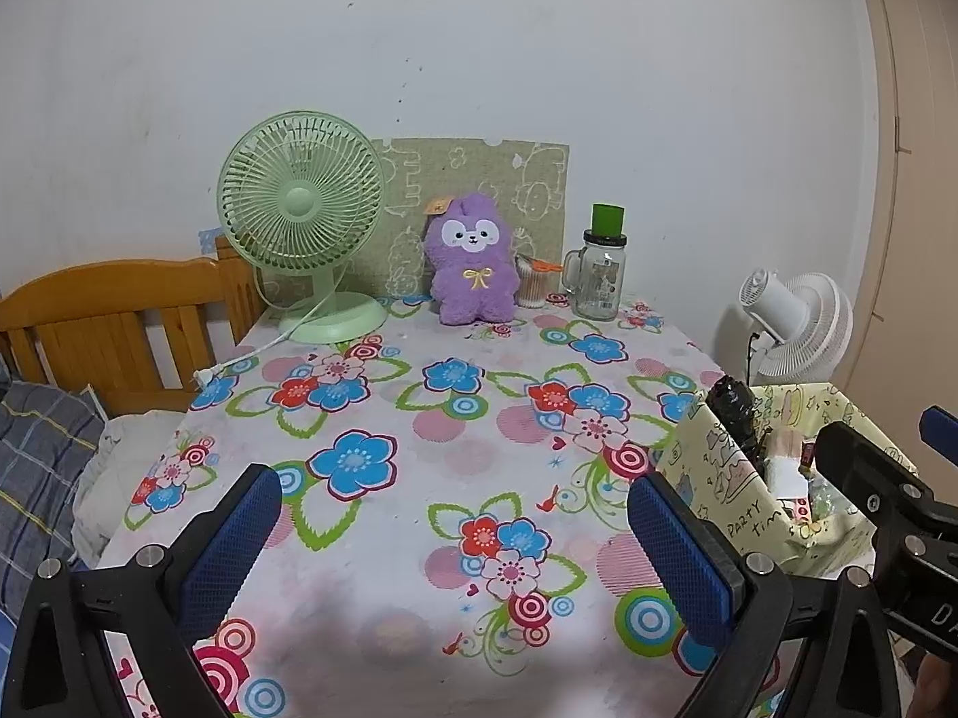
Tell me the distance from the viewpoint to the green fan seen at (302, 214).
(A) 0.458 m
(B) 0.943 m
(A)
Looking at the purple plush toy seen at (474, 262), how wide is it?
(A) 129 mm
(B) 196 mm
(A)
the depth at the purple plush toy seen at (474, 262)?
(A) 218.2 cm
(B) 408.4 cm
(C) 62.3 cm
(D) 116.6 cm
(C)
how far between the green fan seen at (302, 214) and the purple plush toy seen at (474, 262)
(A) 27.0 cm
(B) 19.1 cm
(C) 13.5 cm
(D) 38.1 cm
(A)
